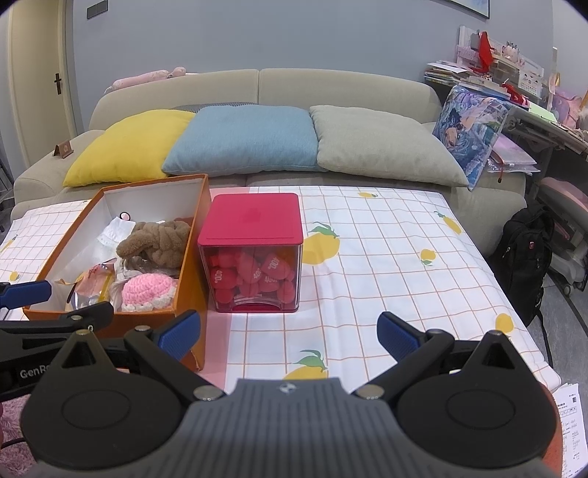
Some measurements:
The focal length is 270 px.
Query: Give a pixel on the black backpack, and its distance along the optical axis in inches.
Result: column 526, row 257, 25.7 inches
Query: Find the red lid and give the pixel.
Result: column 251, row 219
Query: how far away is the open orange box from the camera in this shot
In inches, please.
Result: Approx. 11.4 inches.
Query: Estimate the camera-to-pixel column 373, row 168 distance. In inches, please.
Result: Approx. 26.0 inches.
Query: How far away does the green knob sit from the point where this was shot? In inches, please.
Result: Not found.
